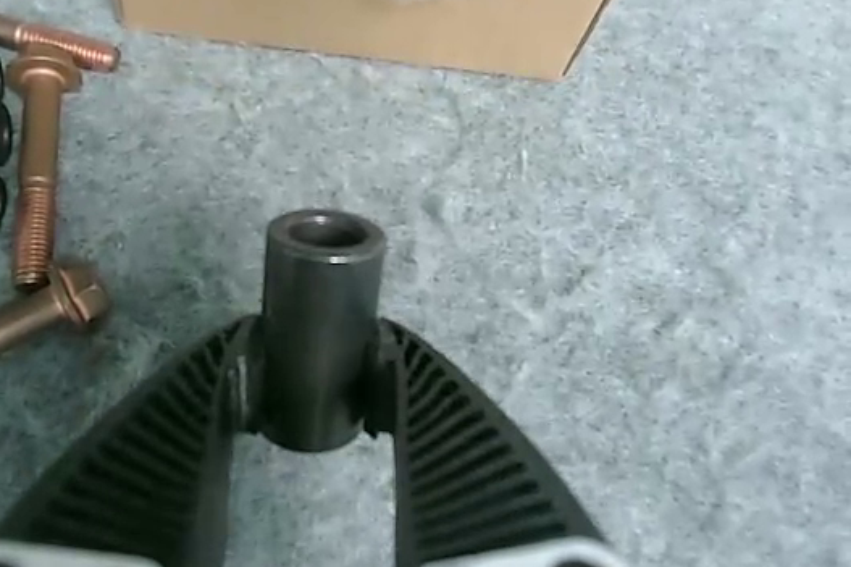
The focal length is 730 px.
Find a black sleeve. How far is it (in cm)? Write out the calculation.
Position in the image: (326, 265)
Opposite edges: (310, 452), (328, 210)
Apparent size = √((328 − 310)² + (452 − 210)²) = 243 px
Actual size ≈ 4.1 cm
Depth = focal length × actual size / apparent size = 730 × 4.1 / 243 = 12.3 cm
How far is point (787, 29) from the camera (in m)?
0.29
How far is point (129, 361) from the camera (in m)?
0.18
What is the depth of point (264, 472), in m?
0.17
